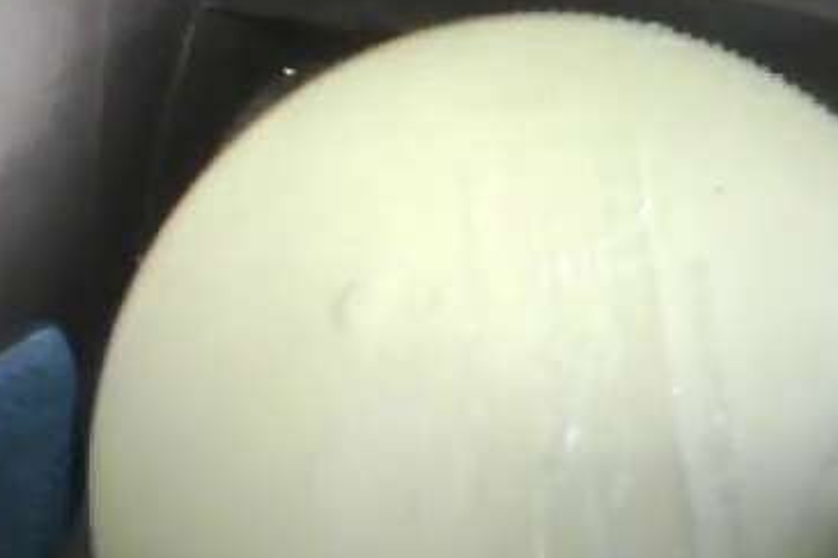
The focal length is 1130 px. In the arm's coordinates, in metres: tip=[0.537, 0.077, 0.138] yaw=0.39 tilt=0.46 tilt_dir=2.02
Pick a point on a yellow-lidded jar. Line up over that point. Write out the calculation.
Yellow-lidded jar: at (549, 405)
Going straight down, the gripper lands at: (537, 467)
Gap right in the image ~ 0.001 m
Gap up in the image ~ 0.013 m
Image right, in the arm's axes = (cos(yaw), sin(yaw)) = (cos(0.39), sin(0.39)) = (0.925, 0.380)
Image up, in the arm's axes = (-sin(yaw), cos(yaw)) = (-0.380, 0.925)
Move = gap right * image right + gap up * image up = 0.001 * (0.925, 0.380) + 0.013 * (-0.380, 0.925) = (-0.004, 0.012) m
Target = tip + move = (0.537, 0.077) + (-0.004, 0.012) = (0.533, 0.089) m
Length of the move = sqrt((-0.004)**2 + 0.012**2) = 0.013 m
Lined up before the move (within 0.02 m)? 0.013 < 0.02, so yes
